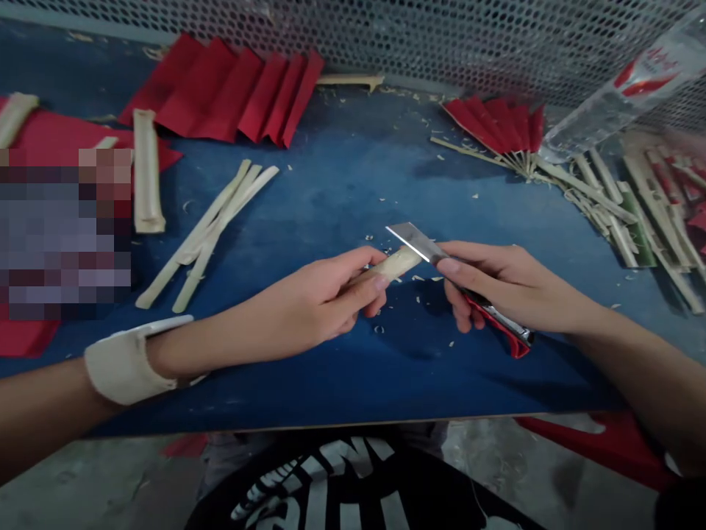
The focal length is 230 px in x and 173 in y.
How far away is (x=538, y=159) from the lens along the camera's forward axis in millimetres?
337

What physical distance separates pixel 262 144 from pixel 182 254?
198 millimetres

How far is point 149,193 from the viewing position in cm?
24.8

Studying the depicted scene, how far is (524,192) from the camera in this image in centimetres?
30.8

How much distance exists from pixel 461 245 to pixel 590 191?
1.065 feet

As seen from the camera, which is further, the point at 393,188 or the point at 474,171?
the point at 474,171

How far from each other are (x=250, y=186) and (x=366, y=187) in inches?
5.16

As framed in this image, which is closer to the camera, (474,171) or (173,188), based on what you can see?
(173,188)

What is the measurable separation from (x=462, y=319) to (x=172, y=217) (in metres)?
0.309

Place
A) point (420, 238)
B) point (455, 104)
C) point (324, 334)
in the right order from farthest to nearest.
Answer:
point (455, 104)
point (420, 238)
point (324, 334)

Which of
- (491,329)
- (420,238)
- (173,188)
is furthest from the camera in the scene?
(173,188)

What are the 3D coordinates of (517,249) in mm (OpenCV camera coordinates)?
(128, -15, 166)

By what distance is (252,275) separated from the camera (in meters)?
0.228

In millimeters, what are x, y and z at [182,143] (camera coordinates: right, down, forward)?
(-192, -182, 283)

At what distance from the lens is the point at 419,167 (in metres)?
0.307

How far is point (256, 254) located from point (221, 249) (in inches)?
1.32

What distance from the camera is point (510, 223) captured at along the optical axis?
284 millimetres

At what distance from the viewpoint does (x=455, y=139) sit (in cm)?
33.7

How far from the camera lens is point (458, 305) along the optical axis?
7.63 inches

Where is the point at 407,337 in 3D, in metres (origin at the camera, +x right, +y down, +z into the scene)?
(0.054, 0.093, 0.214)

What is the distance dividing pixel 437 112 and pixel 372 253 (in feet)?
1.214

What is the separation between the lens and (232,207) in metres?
0.250

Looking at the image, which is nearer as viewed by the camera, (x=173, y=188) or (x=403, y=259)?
(x=403, y=259)
